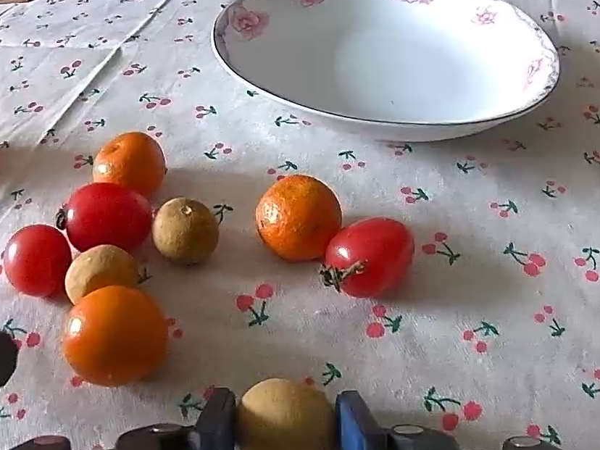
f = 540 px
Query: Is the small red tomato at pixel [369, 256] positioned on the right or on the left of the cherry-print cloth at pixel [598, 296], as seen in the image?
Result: Left.
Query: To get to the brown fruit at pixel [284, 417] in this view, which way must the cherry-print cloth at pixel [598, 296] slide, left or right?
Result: Left.
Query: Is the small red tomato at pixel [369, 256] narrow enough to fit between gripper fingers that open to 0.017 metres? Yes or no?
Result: No.
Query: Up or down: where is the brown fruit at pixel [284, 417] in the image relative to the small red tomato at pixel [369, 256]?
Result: Down.
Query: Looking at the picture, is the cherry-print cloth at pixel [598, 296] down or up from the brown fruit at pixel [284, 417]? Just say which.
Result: Up.
